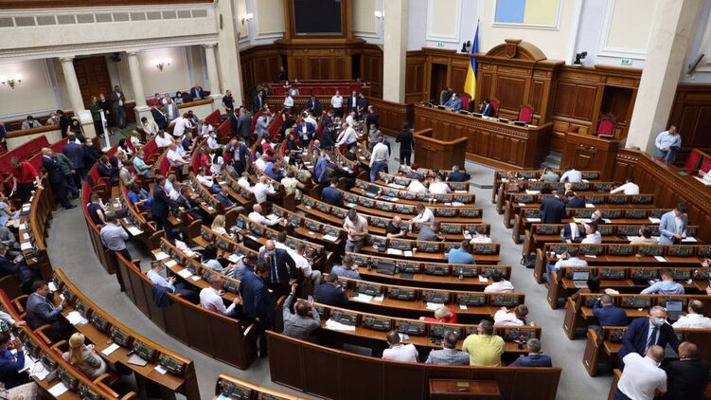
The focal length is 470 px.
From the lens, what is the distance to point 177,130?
1498 centimetres

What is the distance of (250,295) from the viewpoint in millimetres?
6316

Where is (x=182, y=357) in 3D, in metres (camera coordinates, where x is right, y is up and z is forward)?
(-2.00, -1.82, 5.48)

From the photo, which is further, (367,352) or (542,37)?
(542,37)

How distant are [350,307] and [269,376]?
1.47 metres

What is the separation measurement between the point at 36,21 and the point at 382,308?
1369 cm

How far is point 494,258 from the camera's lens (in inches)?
319

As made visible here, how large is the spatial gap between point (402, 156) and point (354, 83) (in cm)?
685

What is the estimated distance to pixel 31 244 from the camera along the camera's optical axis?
333 inches

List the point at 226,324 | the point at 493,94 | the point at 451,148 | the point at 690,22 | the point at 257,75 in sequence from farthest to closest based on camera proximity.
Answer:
the point at 257,75 → the point at 493,94 → the point at 451,148 → the point at 690,22 → the point at 226,324

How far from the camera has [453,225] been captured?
29.5 feet

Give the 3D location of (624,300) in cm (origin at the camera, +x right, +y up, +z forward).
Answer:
(387, -144, 683)

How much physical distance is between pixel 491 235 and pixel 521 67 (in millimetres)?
7551

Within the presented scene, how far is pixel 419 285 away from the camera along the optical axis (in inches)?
299

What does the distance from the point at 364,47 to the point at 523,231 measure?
13622mm

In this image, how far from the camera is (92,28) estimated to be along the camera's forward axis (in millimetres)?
14977

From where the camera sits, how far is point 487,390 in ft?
16.9

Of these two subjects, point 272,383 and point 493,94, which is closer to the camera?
point 272,383

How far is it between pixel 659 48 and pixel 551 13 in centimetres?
436

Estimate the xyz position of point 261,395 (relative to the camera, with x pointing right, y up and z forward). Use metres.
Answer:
(-0.98, -2.03, 4.94)

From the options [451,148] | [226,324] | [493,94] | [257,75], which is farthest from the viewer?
[257,75]

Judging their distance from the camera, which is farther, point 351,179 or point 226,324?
point 351,179

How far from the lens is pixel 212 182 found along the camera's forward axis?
1116cm
